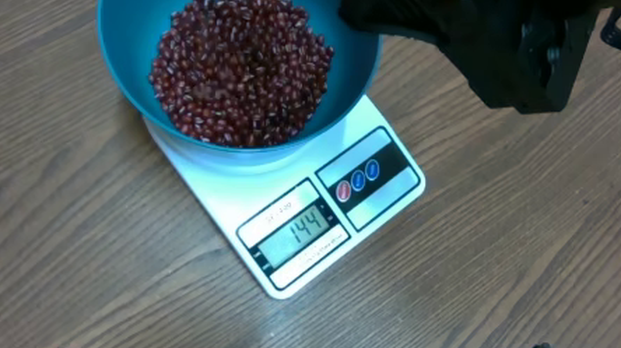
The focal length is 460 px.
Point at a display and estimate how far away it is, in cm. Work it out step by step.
Location: (291, 238)
Opposite edges: (266, 257), (322, 215)
Size in the image = sqrt((322 - 266)**2 + (257 - 215)**2) = 70 px
Physical size ~ 5.1 cm
Distance = focal length * physical size / size in the image = 460 * 5.1 / 70 = 33.5 cm
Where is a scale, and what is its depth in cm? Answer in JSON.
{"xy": [297, 203], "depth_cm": 33.3}
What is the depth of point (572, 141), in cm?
39.9
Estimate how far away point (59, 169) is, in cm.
33.5
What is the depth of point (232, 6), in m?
0.323
